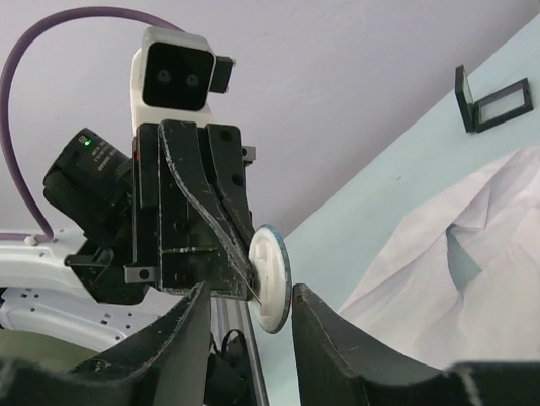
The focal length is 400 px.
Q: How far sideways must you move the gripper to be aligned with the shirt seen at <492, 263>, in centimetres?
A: Right 23.1 centimeters
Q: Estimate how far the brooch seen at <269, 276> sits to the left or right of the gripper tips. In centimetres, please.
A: Right 0.7 centimeters
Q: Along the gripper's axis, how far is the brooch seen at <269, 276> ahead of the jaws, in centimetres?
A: 0.6 centimeters
